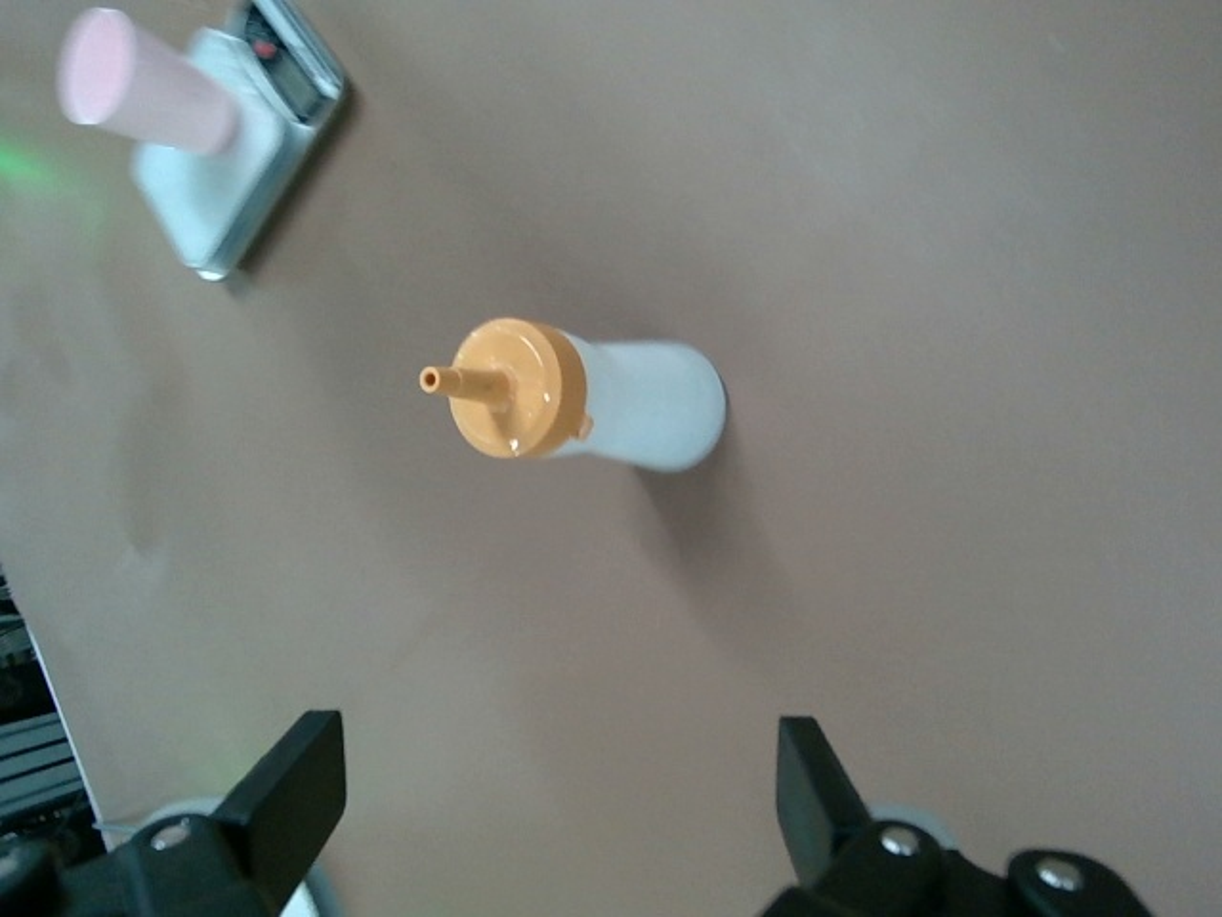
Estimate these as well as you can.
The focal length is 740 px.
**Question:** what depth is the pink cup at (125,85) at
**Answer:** 48.5 cm

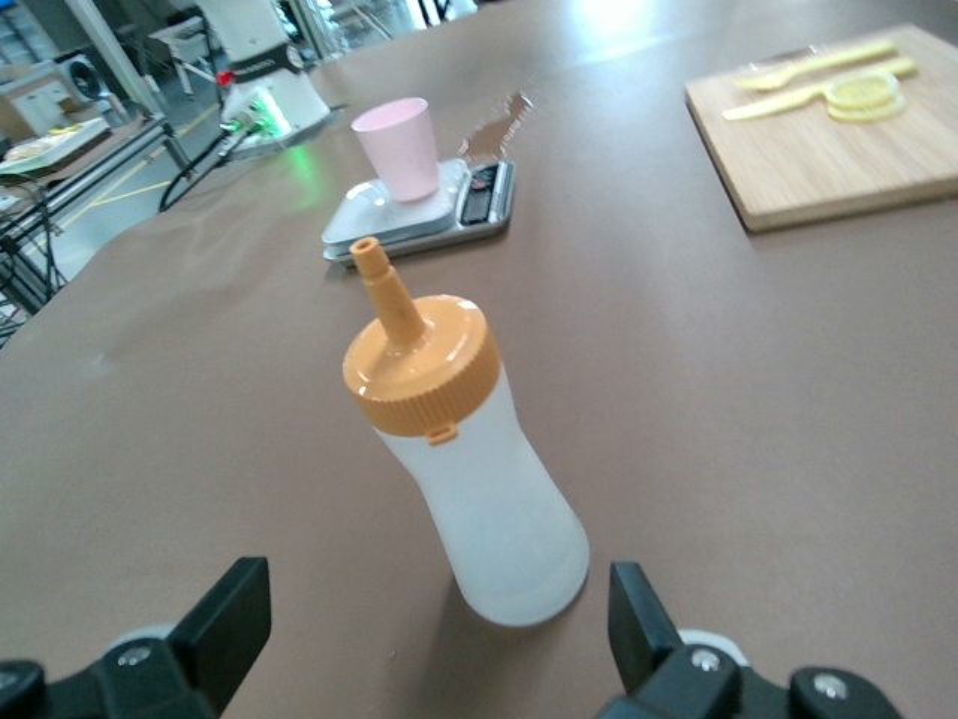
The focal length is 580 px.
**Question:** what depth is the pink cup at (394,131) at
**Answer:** 54.8 cm

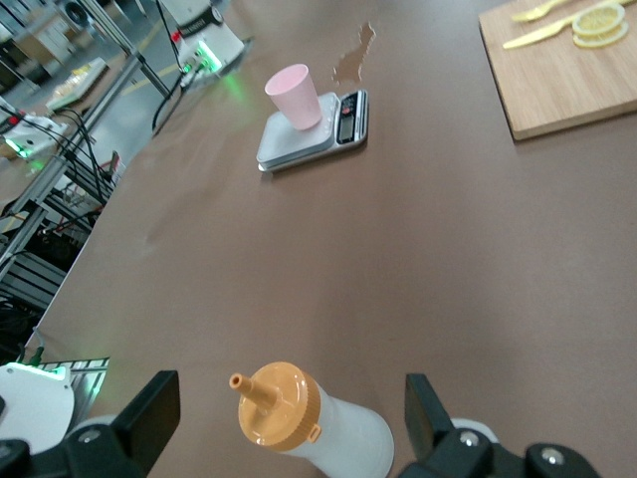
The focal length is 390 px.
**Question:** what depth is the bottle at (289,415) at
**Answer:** 23.0 cm

